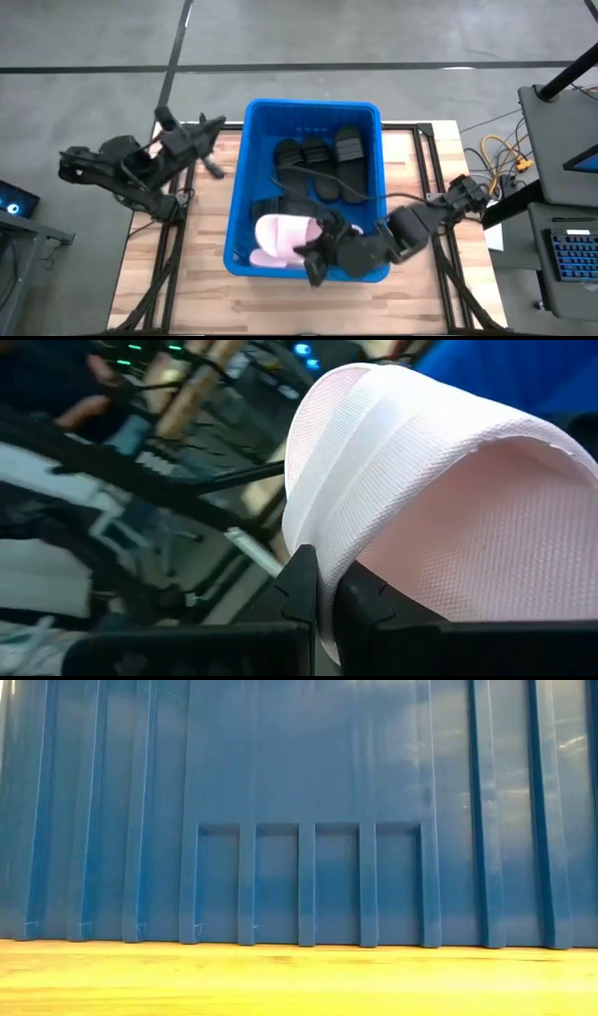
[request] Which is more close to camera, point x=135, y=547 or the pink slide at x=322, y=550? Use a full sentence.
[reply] Point x=135, y=547 and the pink slide at x=322, y=550 differ in depth, and the closer of them is the pink slide at x=322, y=550.
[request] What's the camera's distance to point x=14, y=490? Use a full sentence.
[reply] The photo places point x=14, y=490 at a depth of 226.5 cm.
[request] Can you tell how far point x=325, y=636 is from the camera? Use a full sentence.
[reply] The depth of point x=325, y=636 is 9.1 cm.
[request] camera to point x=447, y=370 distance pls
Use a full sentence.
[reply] From the look of it, point x=447, y=370 is 32.3 cm from the camera.
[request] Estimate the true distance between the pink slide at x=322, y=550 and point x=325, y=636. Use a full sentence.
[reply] In the real scene, the pink slide at x=322, y=550 and point x=325, y=636 are separated by 2.6 cm, point to point.
